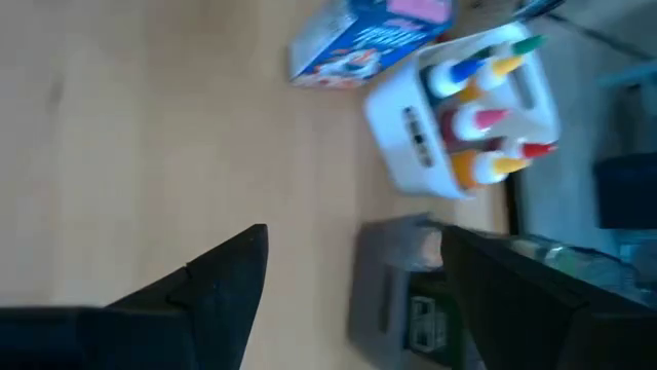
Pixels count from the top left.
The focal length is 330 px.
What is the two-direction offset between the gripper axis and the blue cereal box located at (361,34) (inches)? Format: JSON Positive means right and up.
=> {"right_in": 0.6, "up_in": 2.8}
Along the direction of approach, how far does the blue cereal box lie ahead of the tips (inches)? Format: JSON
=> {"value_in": 6.5}
